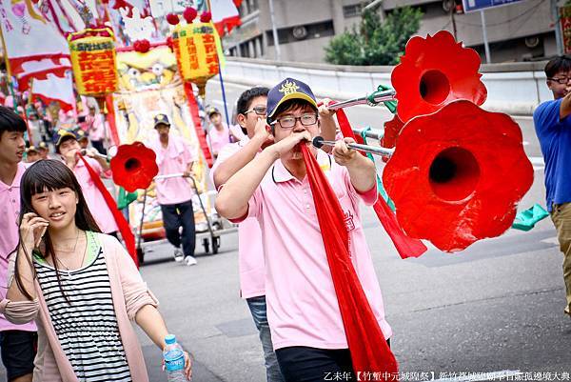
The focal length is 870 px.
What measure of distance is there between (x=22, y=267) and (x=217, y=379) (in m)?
2.86

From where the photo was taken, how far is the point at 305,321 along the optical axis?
3.68 meters

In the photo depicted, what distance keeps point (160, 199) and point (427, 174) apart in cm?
938

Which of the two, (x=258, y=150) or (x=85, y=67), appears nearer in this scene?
(x=258, y=150)

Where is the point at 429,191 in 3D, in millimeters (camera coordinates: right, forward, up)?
(514, 3113, -3)

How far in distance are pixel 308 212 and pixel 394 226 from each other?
2.98 feet

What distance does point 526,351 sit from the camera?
597cm

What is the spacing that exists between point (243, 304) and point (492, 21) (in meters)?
35.4

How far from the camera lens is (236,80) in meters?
47.3

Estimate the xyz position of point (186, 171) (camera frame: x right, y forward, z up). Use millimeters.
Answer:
(-1386, 12172, 265)

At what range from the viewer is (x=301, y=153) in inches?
152

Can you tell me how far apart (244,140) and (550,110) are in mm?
2130

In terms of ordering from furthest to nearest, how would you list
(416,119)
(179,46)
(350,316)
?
(179,46) → (350,316) → (416,119)

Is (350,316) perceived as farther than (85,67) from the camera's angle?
No

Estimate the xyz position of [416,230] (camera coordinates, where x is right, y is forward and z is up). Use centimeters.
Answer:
(46, 310, -14)

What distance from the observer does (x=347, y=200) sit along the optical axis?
3914mm

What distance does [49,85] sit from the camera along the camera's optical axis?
488 inches

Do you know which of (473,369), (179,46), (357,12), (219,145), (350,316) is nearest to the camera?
(350,316)

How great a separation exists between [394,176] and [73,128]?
76.9 feet

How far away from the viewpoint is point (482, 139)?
10.4 feet

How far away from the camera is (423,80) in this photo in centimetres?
428

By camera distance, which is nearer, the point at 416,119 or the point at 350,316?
the point at 416,119

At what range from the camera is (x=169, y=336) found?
370cm
